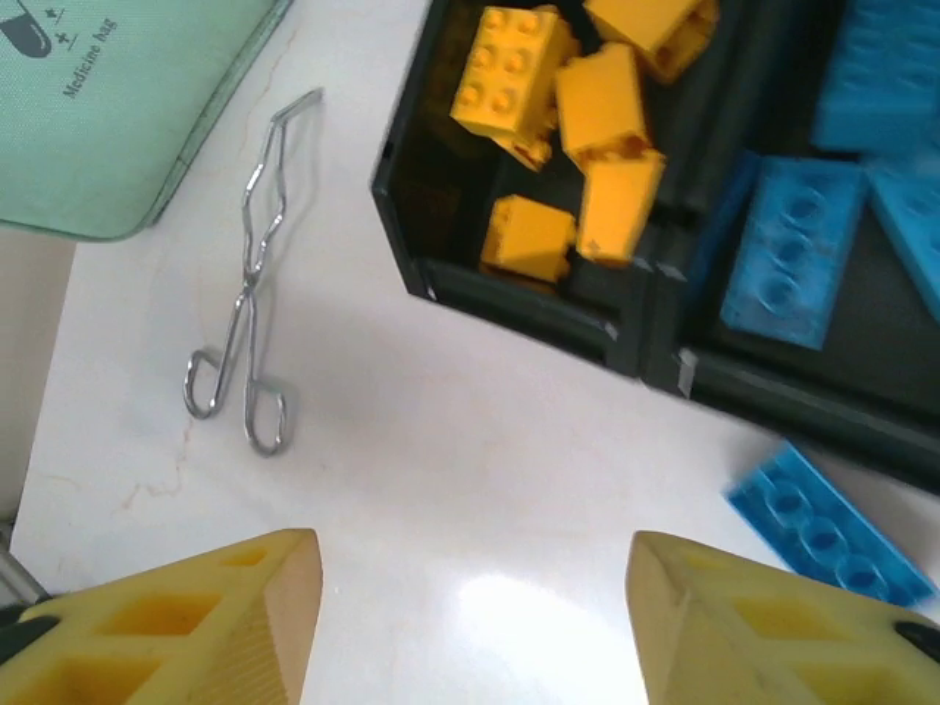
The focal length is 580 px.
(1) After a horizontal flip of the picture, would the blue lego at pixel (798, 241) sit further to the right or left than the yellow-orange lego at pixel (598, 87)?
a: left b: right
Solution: a
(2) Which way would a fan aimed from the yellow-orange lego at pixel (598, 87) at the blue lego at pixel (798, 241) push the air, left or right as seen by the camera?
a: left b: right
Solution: b
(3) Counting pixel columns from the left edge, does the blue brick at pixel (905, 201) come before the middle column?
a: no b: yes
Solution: a
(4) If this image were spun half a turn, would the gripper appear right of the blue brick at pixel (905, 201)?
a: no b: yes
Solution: b
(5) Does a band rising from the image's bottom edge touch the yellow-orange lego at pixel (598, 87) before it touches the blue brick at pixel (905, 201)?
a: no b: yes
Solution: a
